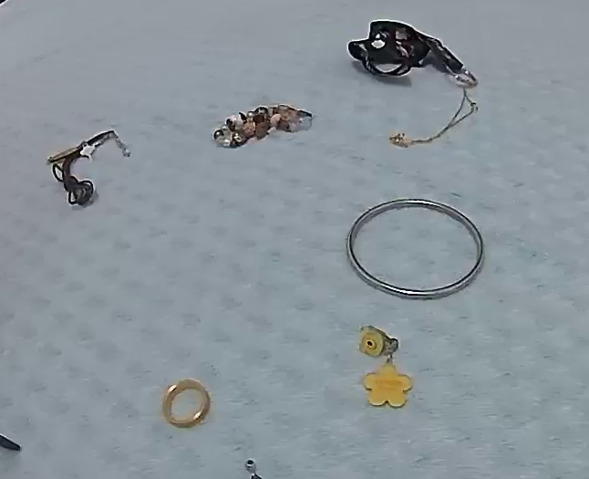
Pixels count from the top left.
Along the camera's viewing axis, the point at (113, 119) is 17 in out.
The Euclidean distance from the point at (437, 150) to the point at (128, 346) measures 9 in.
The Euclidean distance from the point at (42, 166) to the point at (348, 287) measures 11 in.
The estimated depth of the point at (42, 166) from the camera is 16 in.
